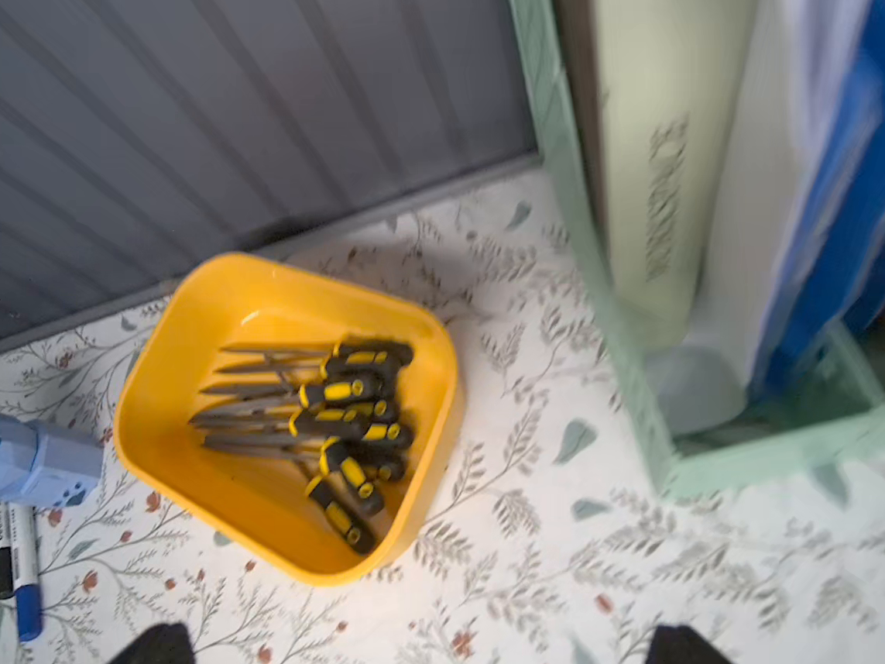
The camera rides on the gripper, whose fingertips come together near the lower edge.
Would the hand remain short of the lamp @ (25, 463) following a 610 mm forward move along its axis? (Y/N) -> N
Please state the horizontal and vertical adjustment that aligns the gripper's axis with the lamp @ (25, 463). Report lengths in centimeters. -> 31.4 left, 16.4 down
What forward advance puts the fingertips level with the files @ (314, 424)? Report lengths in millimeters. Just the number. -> 242
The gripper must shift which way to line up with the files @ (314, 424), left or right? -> left
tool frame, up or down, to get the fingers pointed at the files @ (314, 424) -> down
